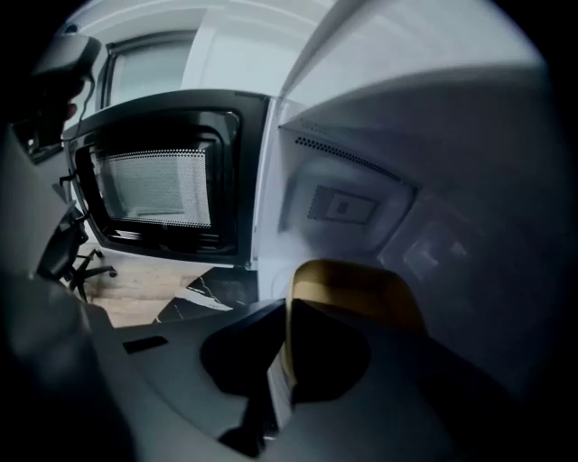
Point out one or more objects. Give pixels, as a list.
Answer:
- yellow rounded container (357, 290)

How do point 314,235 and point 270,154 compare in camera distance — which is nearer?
point 270,154

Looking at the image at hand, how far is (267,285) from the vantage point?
0.584 feet

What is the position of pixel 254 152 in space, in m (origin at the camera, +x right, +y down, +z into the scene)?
(-0.037, -0.080, 0.127)

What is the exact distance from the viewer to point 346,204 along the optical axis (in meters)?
0.20

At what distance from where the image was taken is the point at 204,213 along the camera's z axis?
17.5 centimetres

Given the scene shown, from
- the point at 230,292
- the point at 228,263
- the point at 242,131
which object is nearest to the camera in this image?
the point at 242,131

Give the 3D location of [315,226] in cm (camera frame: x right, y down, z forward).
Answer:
(3.9, -0.7, 20.7)

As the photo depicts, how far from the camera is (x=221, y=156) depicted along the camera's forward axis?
0.13 metres

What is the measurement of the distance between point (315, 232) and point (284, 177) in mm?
107

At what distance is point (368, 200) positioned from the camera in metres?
0.20

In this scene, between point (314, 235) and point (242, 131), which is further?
point (314, 235)

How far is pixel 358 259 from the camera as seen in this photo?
0.25 meters

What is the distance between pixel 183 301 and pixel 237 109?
0.26 metres

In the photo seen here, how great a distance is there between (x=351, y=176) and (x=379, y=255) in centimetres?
19.6

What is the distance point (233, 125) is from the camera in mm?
107

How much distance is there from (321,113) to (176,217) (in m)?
0.23

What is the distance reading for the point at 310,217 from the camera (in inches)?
7.61
